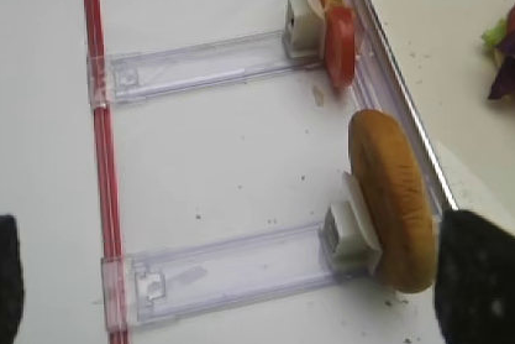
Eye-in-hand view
Taken left-right from the claw, the tomato slice at (343,26) is located 68mm to the right.
From the viewpoint of this photo, the tomato slice at (343,26) is 339mm away.
For alignment with the red strip, the direction of travel is left.
